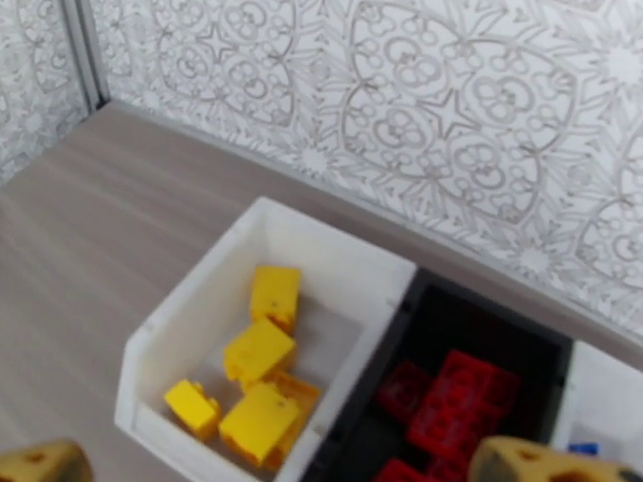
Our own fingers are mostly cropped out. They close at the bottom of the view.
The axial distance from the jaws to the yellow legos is 0.156 m.
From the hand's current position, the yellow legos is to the left.
